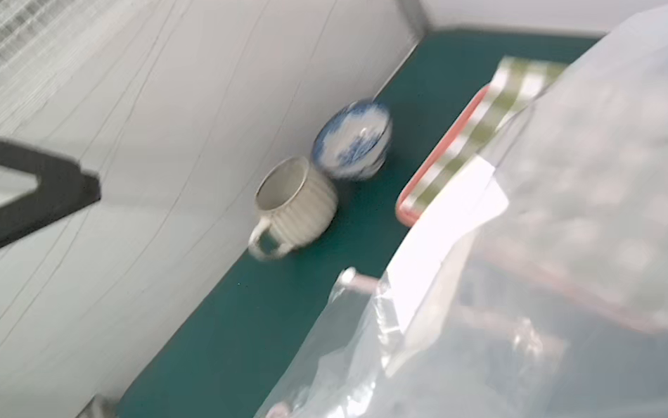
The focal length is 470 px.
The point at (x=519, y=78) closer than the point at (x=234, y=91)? yes
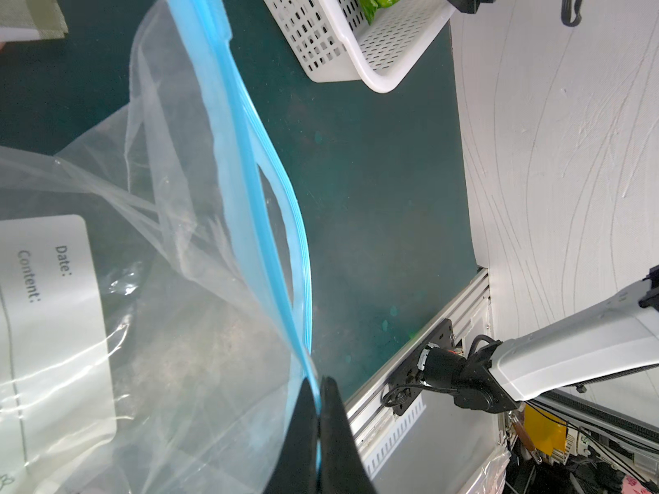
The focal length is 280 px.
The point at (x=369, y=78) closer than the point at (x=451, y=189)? yes
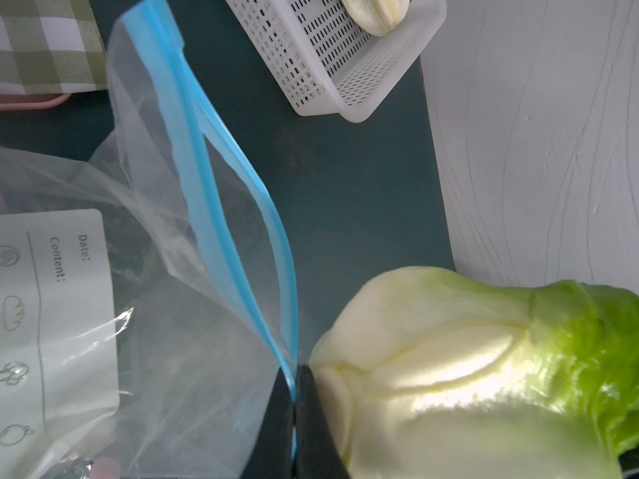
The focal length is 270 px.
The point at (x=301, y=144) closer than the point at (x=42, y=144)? no
